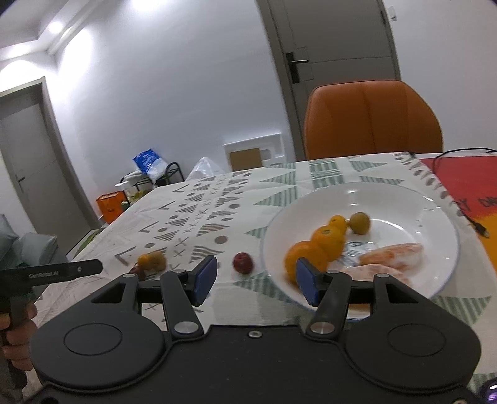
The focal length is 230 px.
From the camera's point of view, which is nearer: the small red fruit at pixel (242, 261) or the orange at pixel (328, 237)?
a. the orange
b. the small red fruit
a
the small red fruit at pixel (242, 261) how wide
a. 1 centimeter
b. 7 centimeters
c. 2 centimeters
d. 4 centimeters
c
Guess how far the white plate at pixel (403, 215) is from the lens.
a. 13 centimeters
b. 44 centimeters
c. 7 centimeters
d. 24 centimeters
d
